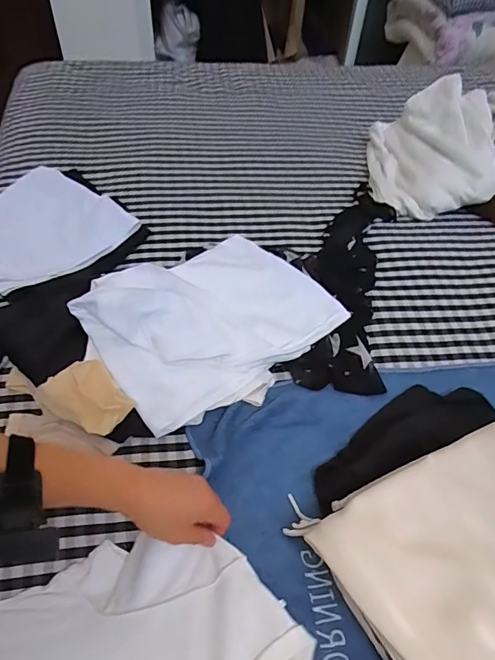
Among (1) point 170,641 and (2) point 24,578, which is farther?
(2) point 24,578

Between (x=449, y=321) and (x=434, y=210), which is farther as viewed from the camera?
(x=434, y=210)

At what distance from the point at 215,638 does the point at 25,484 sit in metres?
0.23

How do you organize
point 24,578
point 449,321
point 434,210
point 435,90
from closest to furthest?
point 24,578, point 449,321, point 434,210, point 435,90

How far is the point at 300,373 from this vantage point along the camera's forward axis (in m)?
0.67

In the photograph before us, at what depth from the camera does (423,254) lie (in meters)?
0.89

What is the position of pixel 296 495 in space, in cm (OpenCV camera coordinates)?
(6.2, 21.0, 53.8)

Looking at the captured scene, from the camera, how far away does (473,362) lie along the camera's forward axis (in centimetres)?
71.7

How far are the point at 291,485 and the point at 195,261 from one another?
15.98 inches

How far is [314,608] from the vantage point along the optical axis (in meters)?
0.45

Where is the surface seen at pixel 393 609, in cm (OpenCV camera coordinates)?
(13.8, 26.4, 38.6)

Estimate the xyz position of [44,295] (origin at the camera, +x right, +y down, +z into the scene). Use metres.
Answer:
(-0.305, -0.045, 0.681)

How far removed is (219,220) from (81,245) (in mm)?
274

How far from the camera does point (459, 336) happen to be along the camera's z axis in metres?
0.75

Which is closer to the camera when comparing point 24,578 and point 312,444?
point 24,578

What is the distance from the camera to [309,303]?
0.72 meters

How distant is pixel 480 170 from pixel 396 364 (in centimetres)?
49.2

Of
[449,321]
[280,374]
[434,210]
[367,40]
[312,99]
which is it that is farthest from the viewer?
[367,40]

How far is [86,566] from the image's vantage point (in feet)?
1.46

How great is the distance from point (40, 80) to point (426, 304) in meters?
1.10

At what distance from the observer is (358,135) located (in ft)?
4.31

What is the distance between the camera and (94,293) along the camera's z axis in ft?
2.01

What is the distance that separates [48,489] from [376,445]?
0.37 meters
